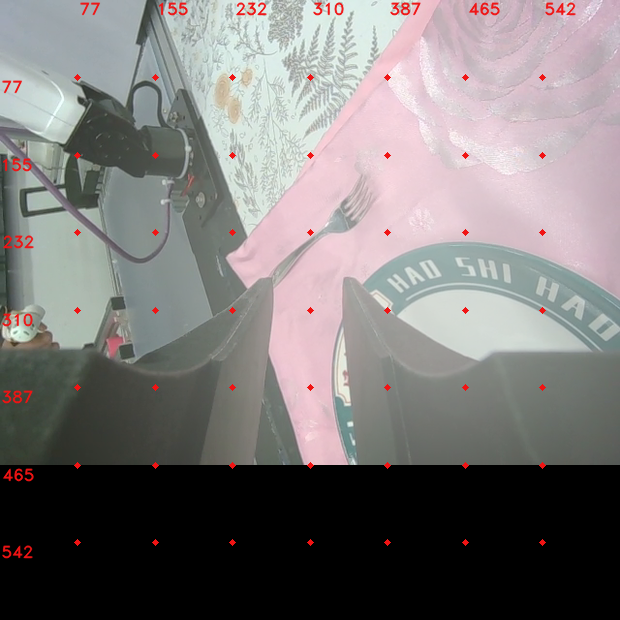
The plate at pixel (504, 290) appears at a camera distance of 18.9 cm.
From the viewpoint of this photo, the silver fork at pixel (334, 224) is 29.4 cm away.
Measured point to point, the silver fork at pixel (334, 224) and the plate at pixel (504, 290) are 13.6 cm apart.
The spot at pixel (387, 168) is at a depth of 25.0 cm.
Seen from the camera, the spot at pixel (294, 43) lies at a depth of 33.4 cm.
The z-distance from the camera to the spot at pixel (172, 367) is 6.4 cm.
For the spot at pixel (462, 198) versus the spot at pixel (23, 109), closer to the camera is the spot at pixel (462, 198).
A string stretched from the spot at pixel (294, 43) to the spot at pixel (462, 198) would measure 21.6 cm.
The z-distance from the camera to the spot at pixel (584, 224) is 16.6 cm.
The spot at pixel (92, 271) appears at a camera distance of 222.3 cm.
